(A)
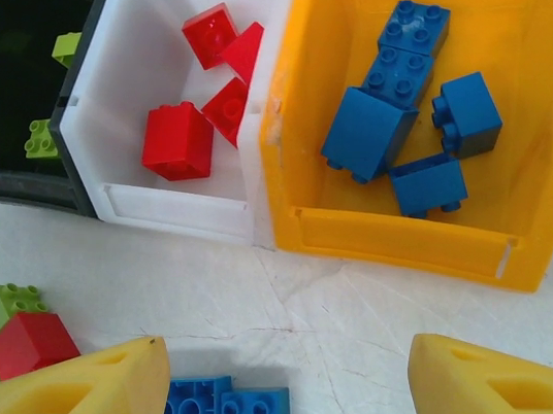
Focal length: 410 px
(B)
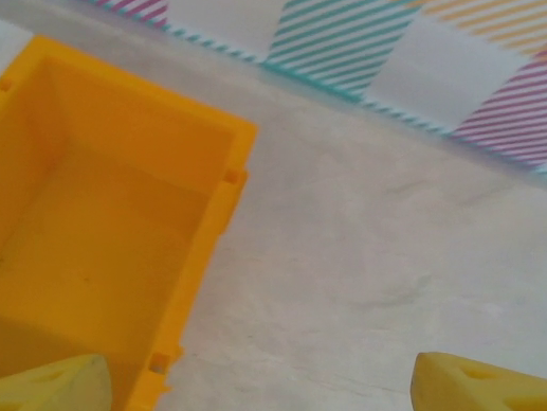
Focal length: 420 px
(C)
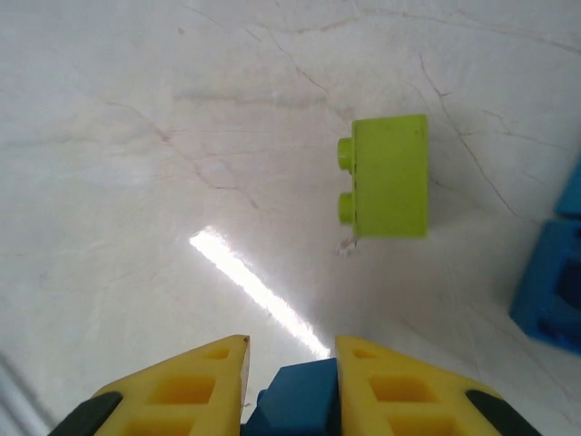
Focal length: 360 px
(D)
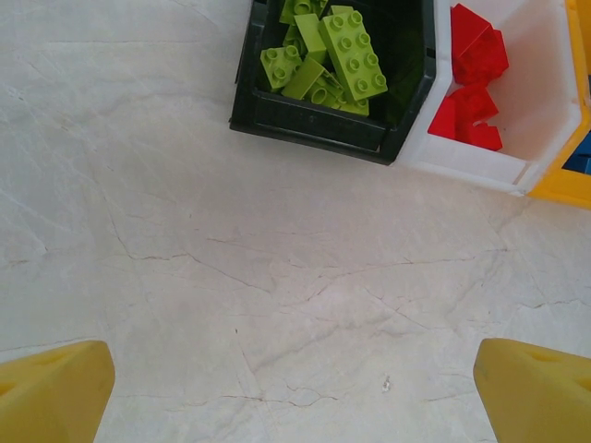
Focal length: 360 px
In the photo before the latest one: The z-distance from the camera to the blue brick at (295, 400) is 78 mm.
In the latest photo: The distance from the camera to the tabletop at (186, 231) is 240 mm.
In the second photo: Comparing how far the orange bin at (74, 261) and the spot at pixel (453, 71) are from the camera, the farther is the spot at pixel (453, 71).
